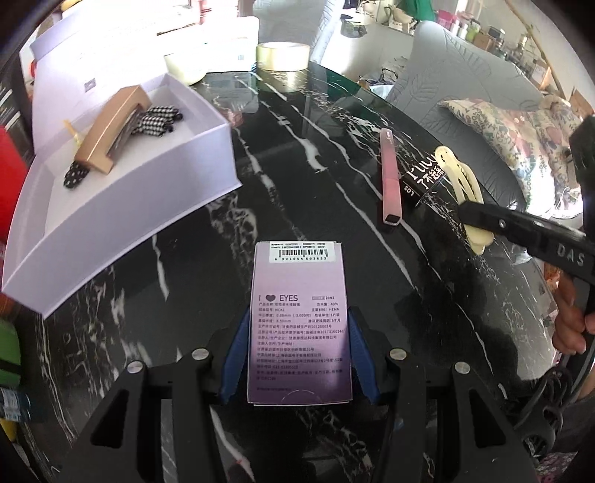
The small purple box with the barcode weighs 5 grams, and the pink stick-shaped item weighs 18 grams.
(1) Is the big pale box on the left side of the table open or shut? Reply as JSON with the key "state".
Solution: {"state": "open"}
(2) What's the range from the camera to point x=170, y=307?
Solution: about 4.9 inches
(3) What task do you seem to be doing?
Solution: picking up a small purple box
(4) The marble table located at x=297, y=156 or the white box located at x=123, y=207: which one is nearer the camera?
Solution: the white box
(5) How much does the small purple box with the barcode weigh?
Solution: The small purple box weighs 5 grams.
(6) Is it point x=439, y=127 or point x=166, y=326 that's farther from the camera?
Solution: point x=439, y=127
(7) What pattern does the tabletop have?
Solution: black marble with white veins
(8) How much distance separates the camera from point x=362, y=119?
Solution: about 9.7 inches
